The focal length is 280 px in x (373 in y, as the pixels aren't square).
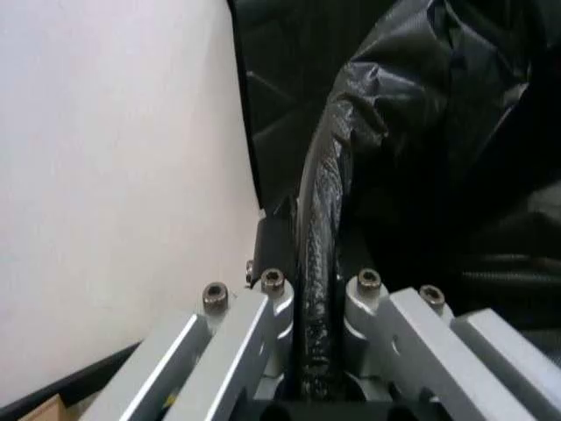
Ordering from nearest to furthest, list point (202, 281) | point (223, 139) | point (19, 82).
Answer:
1. point (19, 82)
2. point (223, 139)
3. point (202, 281)

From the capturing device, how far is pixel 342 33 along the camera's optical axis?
0.38 metres

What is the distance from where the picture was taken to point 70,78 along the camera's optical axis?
12.61 inches

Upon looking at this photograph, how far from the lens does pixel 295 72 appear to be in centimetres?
37.9

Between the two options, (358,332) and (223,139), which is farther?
(223,139)

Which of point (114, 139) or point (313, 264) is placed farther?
point (114, 139)

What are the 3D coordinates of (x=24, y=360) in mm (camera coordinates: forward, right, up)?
(446, -404, -175)

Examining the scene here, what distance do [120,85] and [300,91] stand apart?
22.7cm

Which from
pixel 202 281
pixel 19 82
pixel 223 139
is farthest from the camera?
pixel 202 281

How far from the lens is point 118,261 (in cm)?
43.4

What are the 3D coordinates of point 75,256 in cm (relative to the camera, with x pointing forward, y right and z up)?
(40.7, -29.4, -4.8)

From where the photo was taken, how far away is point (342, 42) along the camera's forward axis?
0.39 meters

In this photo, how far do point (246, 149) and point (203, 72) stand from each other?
0.10 m

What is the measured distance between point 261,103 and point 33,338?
0.45 metres

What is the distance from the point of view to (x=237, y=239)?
50.0 cm

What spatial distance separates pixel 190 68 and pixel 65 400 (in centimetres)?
48.8

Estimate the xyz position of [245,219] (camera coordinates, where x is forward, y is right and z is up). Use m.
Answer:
(0.488, -0.057, -0.009)

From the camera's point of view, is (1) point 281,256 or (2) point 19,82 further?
(2) point 19,82

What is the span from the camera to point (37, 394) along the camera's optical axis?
48.3cm

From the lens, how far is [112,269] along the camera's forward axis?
436mm

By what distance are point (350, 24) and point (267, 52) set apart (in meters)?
0.12

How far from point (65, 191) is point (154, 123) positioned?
134 millimetres

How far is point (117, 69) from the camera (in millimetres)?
333
